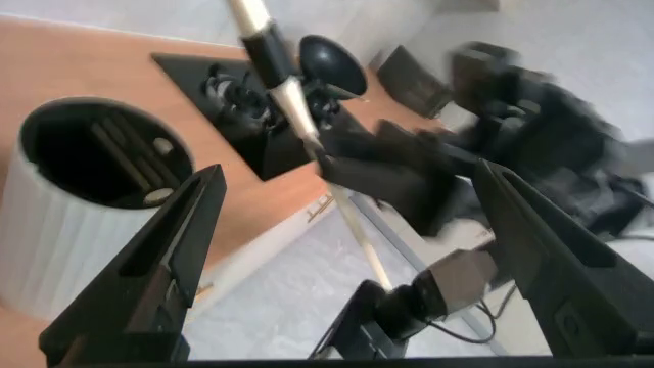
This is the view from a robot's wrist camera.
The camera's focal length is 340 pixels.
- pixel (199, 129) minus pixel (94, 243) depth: 410 millimetres
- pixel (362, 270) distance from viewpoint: 2062 millimetres
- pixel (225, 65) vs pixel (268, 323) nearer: pixel (225, 65)
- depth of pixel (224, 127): 710 millimetres
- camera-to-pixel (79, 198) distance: 221 millimetres
